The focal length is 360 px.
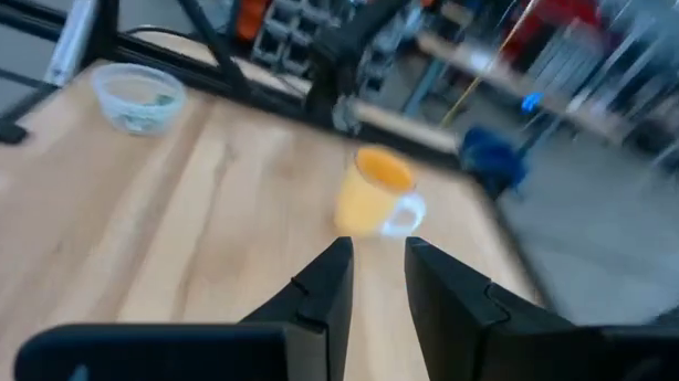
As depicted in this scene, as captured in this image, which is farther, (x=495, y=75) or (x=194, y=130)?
(x=495, y=75)

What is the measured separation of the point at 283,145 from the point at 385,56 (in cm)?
188.3

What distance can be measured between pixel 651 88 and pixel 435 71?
332.6 cm

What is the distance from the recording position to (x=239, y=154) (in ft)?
1.72

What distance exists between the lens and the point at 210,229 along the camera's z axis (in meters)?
0.40

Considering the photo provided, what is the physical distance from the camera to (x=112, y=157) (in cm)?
42.2

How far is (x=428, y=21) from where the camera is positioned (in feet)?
7.88

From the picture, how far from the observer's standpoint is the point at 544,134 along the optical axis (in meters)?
2.98

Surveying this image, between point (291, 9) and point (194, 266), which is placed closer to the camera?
point (194, 266)

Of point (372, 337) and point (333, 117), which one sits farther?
point (333, 117)

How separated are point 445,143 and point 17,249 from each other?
77.1 centimetres

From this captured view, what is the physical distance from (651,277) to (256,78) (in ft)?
11.83

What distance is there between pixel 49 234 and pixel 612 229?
4131 mm

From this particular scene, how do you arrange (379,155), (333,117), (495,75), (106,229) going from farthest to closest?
(495,75) > (333,117) > (379,155) > (106,229)

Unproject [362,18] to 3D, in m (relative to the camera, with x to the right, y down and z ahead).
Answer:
(0.037, -0.282, 0.581)

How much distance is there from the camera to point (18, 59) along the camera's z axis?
0.49 m

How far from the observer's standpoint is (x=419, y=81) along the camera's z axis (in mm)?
2666

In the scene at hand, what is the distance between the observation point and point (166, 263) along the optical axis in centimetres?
35.1

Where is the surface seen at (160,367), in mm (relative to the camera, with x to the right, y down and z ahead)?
(-18, 18, 36)

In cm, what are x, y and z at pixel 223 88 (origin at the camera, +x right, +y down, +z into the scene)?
(-19.9, -17.5, 61.5)

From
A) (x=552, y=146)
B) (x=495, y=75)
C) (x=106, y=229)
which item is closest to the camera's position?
(x=106, y=229)

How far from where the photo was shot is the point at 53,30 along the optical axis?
530 millimetres

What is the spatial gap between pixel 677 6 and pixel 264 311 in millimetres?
5611
